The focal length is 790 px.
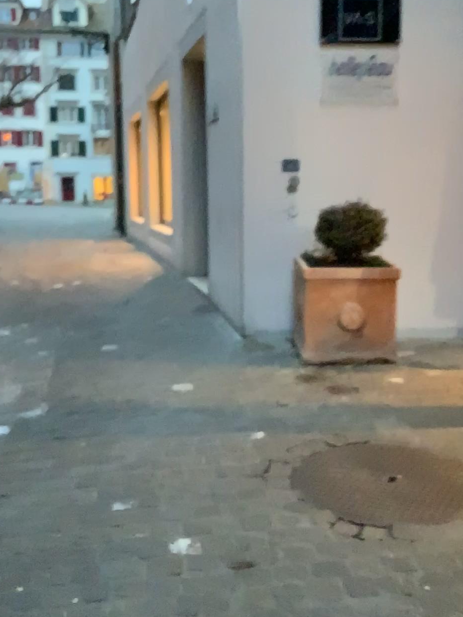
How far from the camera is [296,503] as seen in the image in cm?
279

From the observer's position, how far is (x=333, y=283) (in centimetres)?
445

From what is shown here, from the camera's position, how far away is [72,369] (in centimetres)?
446

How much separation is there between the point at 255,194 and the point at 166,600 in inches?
123

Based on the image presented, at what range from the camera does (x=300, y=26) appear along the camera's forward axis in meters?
4.87

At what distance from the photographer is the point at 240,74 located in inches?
192

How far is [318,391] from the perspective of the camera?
4.01 meters

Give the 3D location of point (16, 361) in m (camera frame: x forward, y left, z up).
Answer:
(4.62, 1.22, -0.30)

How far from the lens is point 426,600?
2.17 meters

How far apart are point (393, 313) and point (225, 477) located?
79.7 inches

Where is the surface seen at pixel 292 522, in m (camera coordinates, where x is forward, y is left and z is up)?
(2.65, -0.20, -0.70)

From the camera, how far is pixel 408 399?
3.85m

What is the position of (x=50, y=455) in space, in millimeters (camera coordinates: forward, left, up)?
(3266, 728, -589)

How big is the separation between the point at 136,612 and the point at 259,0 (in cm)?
386

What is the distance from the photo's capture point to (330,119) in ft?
16.1
